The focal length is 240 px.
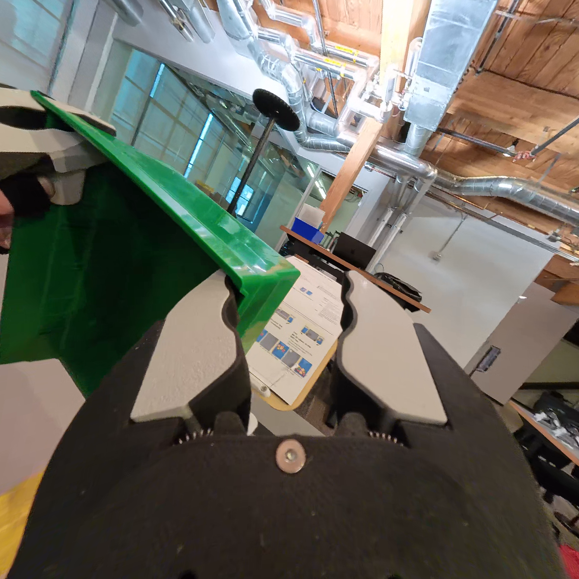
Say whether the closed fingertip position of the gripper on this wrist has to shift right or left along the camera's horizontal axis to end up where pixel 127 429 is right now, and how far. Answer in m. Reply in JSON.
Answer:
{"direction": "left", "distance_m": 0.039}

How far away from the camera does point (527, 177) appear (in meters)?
3.291

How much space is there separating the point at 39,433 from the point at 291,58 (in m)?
3.650

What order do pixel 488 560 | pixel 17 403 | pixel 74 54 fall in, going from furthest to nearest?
pixel 74 54, pixel 17 403, pixel 488 560

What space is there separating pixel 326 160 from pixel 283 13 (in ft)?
6.085

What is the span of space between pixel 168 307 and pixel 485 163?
4.596 metres

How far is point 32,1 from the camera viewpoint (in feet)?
10.497

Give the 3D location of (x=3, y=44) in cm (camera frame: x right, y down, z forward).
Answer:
(-374.5, -320.8, 318.1)

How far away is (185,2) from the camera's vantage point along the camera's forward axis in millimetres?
2693

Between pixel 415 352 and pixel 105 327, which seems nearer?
pixel 415 352

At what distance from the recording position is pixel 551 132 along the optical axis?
7.358 ft

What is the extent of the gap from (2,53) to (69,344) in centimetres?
558.9

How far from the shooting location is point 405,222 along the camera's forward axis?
172.79 inches

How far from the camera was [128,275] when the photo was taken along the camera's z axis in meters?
0.266

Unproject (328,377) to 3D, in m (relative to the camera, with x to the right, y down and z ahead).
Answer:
(0.438, 0.989, 2.725)

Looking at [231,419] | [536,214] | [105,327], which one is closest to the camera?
[231,419]

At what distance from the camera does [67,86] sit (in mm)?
3794

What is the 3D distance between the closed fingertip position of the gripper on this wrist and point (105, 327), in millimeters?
266

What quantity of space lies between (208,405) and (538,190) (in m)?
3.705

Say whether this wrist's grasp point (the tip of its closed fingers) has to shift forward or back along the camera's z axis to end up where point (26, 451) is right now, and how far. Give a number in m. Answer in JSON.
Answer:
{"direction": "forward", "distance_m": 0.222}

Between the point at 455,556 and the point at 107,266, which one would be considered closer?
the point at 455,556

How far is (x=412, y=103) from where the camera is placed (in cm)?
207.1

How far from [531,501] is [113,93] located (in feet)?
19.885

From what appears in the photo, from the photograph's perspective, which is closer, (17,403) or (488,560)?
(488,560)

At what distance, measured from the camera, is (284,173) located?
15.290 feet

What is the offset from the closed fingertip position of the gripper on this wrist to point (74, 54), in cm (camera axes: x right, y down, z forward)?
(-326.3, -356.4, 354.5)

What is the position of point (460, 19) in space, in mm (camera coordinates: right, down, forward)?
(933, -1472, 1324)
